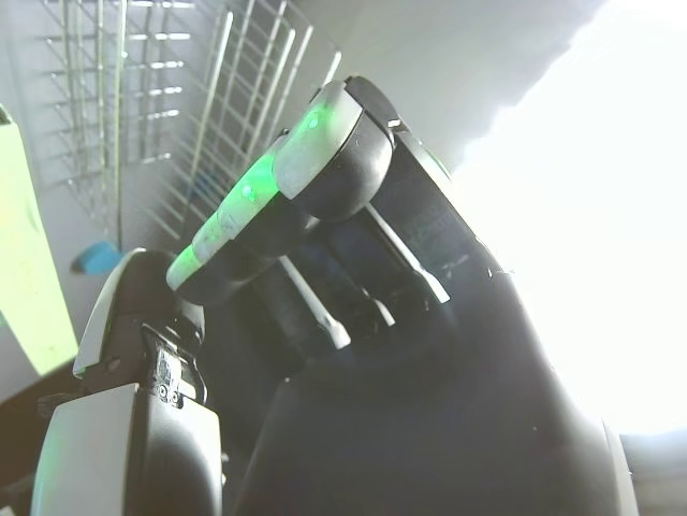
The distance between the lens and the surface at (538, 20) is thirteen inches.
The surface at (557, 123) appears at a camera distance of fifteen inches.
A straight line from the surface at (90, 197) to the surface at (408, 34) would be sixteen inches long.
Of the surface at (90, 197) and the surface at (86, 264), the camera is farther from the surface at (86, 264).
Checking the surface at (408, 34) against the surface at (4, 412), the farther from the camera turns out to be the surface at (4, 412).
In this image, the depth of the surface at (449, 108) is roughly sixteen inches.
